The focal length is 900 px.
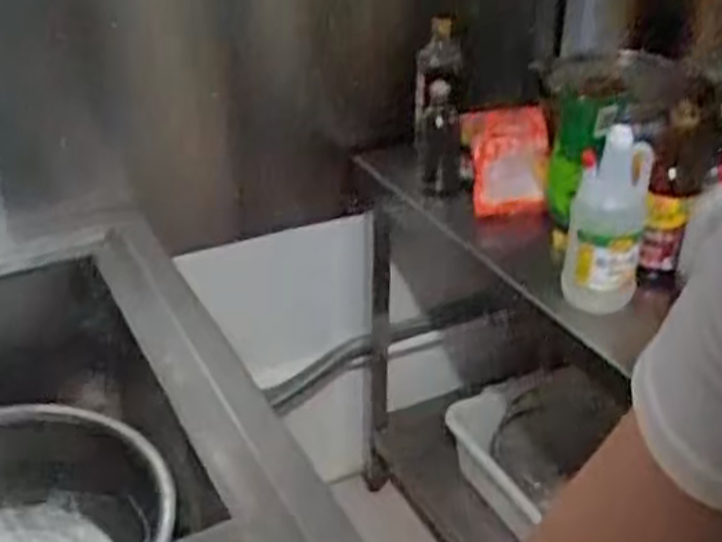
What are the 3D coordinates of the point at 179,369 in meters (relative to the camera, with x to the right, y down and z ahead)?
(-0.229, 0.124, 1.128)

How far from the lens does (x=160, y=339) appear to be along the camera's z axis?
1093mm

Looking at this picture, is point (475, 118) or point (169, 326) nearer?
point (169, 326)

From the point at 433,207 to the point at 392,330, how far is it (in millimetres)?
489

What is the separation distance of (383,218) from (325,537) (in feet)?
3.026

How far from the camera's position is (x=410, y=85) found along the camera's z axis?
1.389 metres

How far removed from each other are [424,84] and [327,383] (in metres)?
0.751

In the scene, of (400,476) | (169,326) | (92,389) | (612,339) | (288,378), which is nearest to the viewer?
(169,326)

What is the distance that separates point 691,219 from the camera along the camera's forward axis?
1.244 meters

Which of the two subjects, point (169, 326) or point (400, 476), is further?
point (400, 476)

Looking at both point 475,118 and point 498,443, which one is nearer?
point 475,118

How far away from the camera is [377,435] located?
2.059 meters

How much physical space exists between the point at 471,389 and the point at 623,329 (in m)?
0.979

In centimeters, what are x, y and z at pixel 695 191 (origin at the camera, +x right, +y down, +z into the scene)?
(45.2, -10.7, 122.9)

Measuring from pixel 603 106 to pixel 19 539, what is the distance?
99.4cm

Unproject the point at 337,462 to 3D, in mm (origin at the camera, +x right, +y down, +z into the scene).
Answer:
(-53, 434, 2037)

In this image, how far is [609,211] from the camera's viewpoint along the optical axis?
3.594 feet

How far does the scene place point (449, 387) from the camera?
2.117 meters

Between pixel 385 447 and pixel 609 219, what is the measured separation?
112.7 centimetres

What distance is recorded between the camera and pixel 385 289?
1.887m

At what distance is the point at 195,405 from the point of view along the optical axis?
117.0 cm

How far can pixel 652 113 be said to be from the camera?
49.51 inches

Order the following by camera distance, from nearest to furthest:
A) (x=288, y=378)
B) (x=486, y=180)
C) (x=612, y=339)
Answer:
(x=612, y=339) → (x=486, y=180) → (x=288, y=378)
